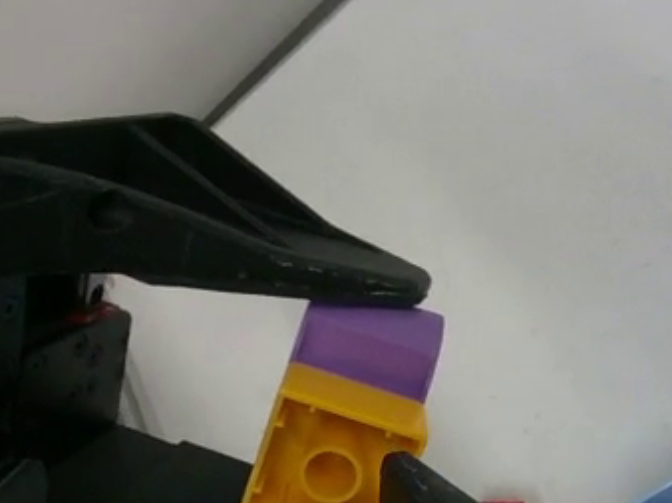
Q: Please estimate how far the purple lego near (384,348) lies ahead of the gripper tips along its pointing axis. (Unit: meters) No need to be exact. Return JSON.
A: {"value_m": 0.03}
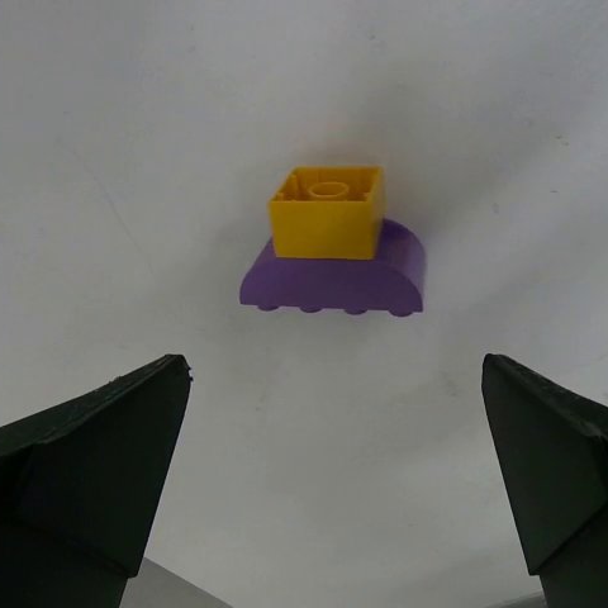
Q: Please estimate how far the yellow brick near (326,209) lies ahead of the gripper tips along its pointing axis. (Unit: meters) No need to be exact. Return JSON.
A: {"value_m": 0.03}
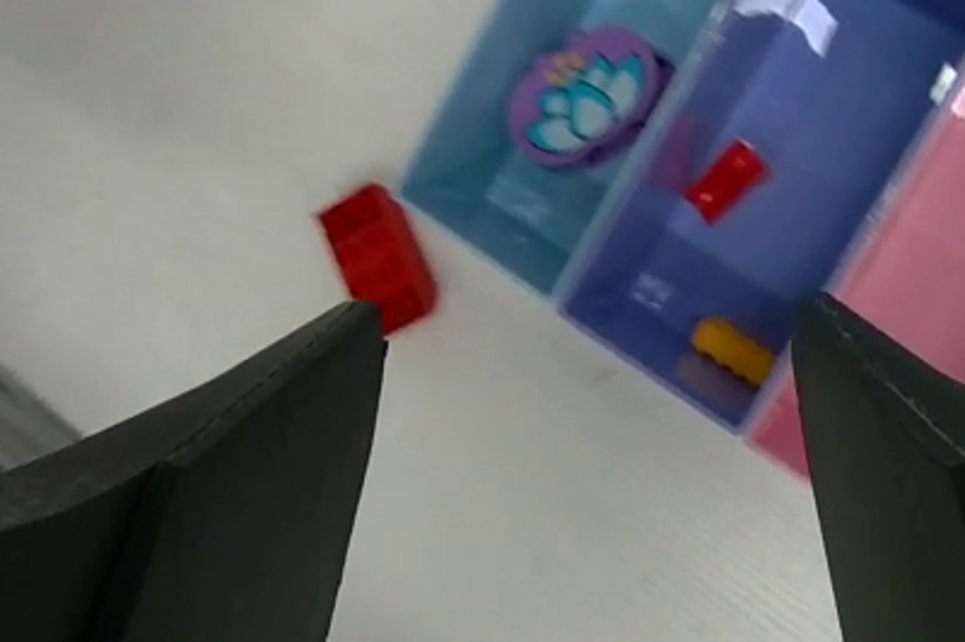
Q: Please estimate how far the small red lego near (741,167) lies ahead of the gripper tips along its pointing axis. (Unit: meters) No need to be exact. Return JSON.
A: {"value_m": 0.15}
